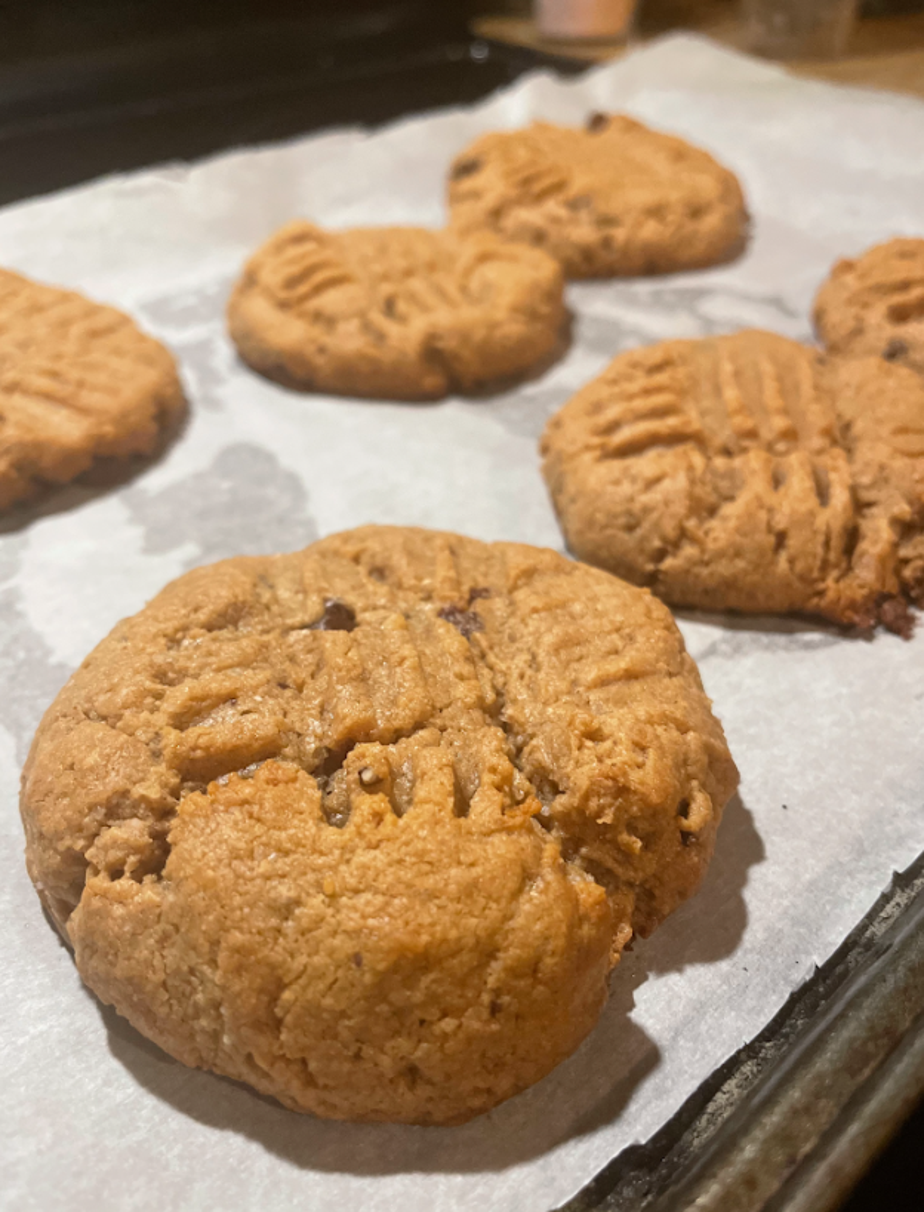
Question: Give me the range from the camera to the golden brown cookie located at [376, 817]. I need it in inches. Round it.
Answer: About 5 in.

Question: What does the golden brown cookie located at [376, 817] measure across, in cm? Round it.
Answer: About 7 cm.

